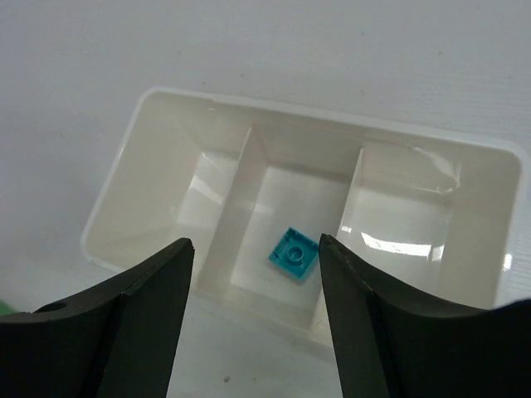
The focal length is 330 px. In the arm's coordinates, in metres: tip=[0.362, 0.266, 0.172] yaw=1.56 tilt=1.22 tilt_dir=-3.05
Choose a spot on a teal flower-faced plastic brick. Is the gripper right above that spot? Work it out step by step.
Teal flower-faced plastic brick: pixel (295, 252)
Where the gripper would land: (301, 274)
Offset right in the image ≈ -0.004 m
Offset up in the image ≈ 0.018 m
Image right, in the arm's axes = (cos(yaw), sin(yaw)) = (cos(1.56), sin(1.56)) = (0.011, 1.000)
Image up, in the arm's axes = (-sin(yaw), cos(yaw)) = (-1.000, 0.011)
Move = offset right × image right + offset up × image up = -0.004 × (0.011, 1.000) + 0.018 × (-1.000, 0.011) = (-0.018, -0.004) m
Goal = tip + move = (0.362, 0.266) + (-0.018, -0.004) = (0.344, 0.262) m
Length of the move = √((-0.018)² + (-0.004)²) = 0.018 m
Lined up (within 0.02 m)? 0.018 < 0.02, so yes
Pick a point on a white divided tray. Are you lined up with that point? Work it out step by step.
White divided tray: pixel (221, 172)
Where the gripper would land: (301, 274)
Offset right in the image ≈ -0.078 m
Offset up in the image ≈ 0.104 m
Image right, in the arm's axes = (cos(yaw), sin(yaw)) = (cos(1.56), sin(1.56)) = (0.011, 1.000)
Image up, in the arm's axes = (-sin(yaw), cos(yaw)) = (-1.000, 0.011)
Move = offset right × image right + offset up × image up = -0.078 × (0.011, 1.000) + 0.104 × (-1.000, 0.011) = (-0.105, -0.077) m
Goal = tip + move = (0.362, 0.266) + (-0.105, -0.077) = (0.257, 0.189) m
Length of the move = √((-0.105)² + (-0.077)²) = 0.130 m
Lined up (within 0.02 m)? 0.130 ≥ 0.02, so no
